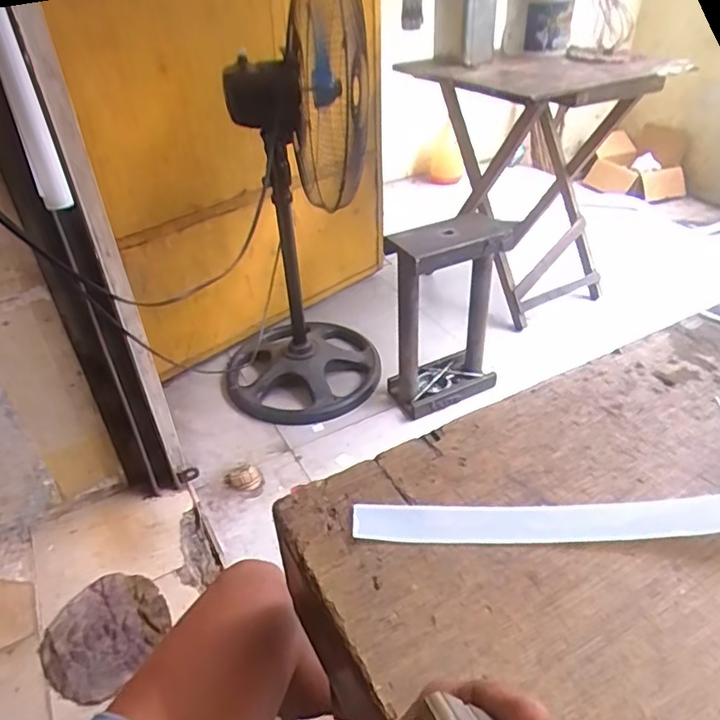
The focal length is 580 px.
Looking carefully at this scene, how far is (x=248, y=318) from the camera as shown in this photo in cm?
168.1

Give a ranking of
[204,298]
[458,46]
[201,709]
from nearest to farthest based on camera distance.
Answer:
[201,709]
[458,46]
[204,298]

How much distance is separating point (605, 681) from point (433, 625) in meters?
0.099

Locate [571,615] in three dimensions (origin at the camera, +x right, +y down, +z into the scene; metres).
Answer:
(0.131, 0.158, 0.356)

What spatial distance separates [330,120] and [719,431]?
0.928 m

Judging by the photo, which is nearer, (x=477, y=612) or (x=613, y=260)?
(x=477, y=612)

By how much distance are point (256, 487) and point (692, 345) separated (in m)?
0.965

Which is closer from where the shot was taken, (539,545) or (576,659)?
(576,659)

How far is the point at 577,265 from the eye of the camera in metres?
1.766

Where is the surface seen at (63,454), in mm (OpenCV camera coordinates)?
(-523, 166, 1016)

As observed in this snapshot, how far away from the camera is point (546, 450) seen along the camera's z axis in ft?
1.513

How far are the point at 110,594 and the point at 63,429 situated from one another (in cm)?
28.6

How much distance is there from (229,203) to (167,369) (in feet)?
1.577

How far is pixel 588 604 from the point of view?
1.181 feet

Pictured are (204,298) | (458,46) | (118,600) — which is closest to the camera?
(118,600)

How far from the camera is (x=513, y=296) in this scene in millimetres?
1682

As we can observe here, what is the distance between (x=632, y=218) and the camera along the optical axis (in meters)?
2.034

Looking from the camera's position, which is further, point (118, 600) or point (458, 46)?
point (458, 46)

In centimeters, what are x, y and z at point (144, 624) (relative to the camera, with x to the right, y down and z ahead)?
(-33.0, 40.5, 88.2)

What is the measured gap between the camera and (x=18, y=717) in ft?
2.582

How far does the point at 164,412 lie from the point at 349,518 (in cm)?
72.3

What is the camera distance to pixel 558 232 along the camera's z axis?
1914 mm

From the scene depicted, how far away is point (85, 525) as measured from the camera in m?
1.049
